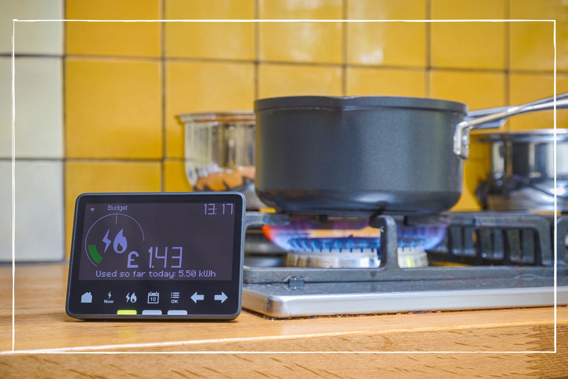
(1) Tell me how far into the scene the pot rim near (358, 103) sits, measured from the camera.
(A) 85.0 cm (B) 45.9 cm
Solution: A
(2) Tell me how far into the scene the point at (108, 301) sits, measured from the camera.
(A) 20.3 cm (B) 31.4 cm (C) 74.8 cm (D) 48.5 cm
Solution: C
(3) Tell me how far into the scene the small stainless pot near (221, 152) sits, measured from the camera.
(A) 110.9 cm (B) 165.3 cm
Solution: A
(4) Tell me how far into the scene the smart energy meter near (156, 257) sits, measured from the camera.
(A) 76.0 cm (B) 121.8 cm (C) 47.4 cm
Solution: A
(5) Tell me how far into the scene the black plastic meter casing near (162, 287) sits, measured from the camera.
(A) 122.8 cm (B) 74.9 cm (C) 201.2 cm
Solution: B
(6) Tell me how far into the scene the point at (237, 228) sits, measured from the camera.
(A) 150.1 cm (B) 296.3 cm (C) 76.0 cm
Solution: C
